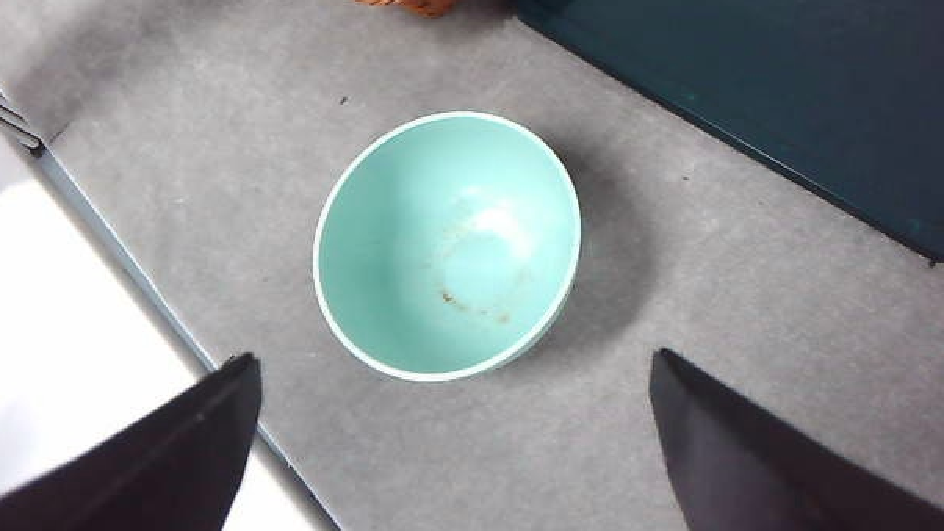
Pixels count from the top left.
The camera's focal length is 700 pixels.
**Approach-axis distance from fingertips to the bowl located at 448,238, please. Answer in a sentence.**
In the gripper's forward direction, the gap from the tips to the bowl located at 448,238 measures 8.7 inches.

